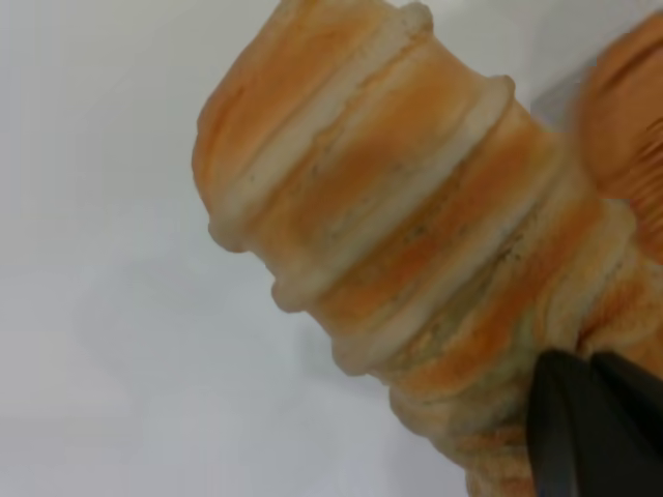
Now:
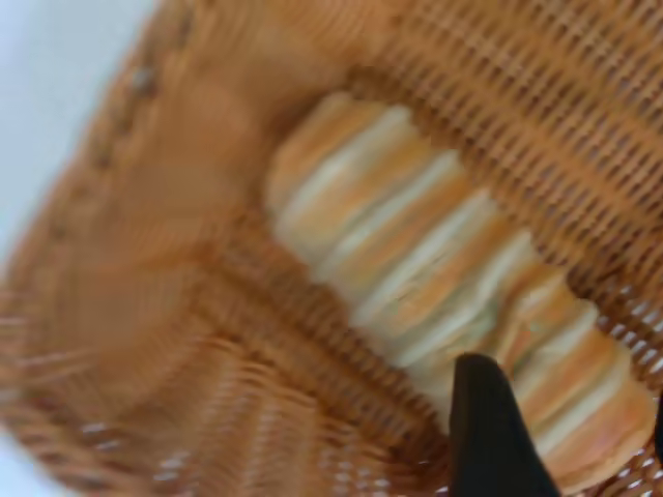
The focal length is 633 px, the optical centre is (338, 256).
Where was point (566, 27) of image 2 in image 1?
out of view
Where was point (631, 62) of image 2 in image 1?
out of view
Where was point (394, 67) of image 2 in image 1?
out of view
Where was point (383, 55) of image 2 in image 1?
out of view
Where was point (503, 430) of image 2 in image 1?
on the gripper
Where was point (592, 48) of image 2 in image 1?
out of view
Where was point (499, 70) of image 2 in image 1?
out of view
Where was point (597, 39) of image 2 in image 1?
out of view
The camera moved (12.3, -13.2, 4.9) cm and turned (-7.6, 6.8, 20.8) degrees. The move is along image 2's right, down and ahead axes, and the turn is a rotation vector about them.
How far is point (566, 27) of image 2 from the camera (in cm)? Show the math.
In image 1: out of view, so can't triangulate
Depth by eye ≈ 23.8 cm
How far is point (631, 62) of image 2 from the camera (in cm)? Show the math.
In image 1: out of view, so can't triangulate
Depth by eye ≈ 23.9 cm
